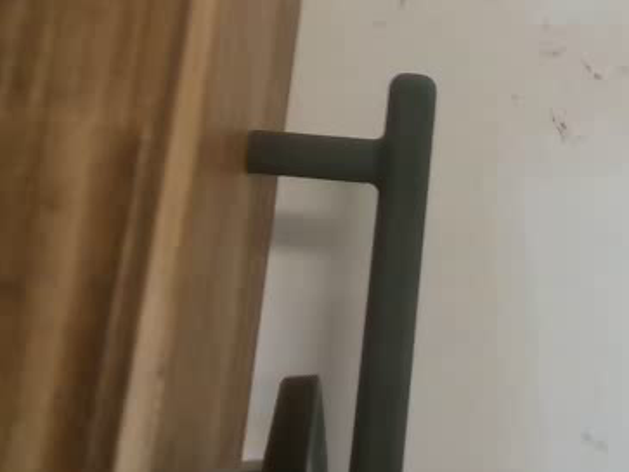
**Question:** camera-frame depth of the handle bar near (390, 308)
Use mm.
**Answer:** ~302 mm.

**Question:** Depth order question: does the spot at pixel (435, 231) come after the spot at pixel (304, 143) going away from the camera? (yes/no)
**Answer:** Yes.

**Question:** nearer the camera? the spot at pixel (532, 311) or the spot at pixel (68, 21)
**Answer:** The spot at pixel (68, 21).

